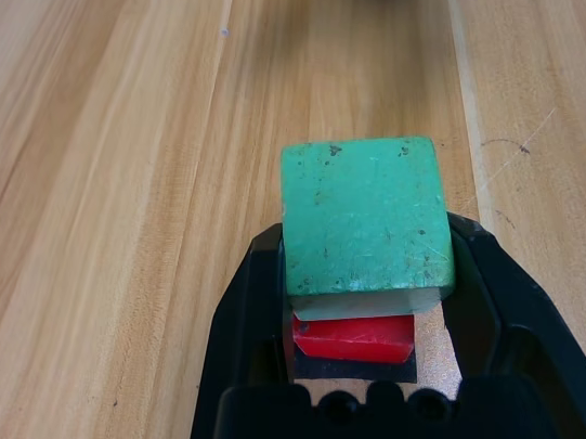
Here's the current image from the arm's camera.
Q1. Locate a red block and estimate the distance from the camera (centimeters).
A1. (353, 338), 14 centimeters

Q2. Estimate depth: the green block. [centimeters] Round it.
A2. ~10 centimeters

